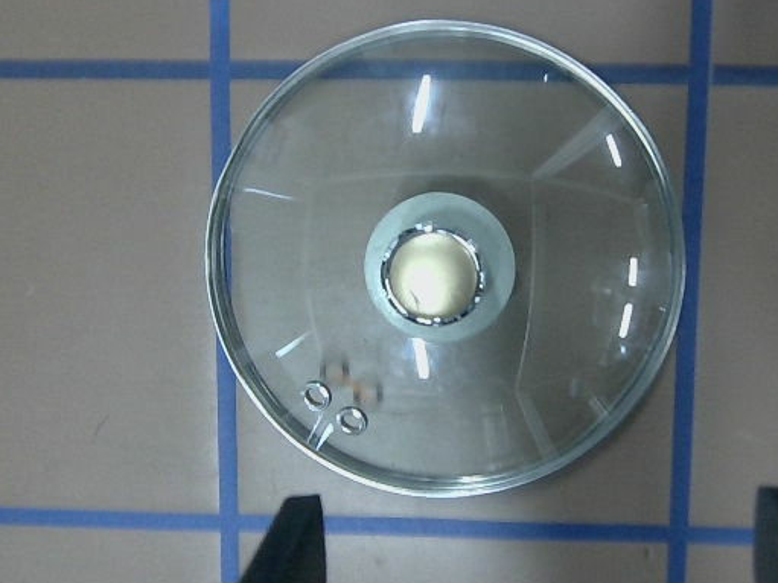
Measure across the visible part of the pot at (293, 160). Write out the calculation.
Actual size ~ 23.3 cm
Edges: (206, 258), (684, 258)
Size in the image = 684 - 206 = 478 px
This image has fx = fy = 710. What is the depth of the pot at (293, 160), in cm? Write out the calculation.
Distance from the camera = focal length * actual size / size in the image = 710 * 23.3 / 478 = 34.6 cm
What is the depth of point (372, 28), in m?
0.34
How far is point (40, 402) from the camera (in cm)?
36.8
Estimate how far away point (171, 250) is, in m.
0.36
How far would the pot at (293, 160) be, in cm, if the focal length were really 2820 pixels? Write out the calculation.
Distance from the camera = focal length * actual size / size in the image = 2820 * 23.3 / 478 = 137.5 cm
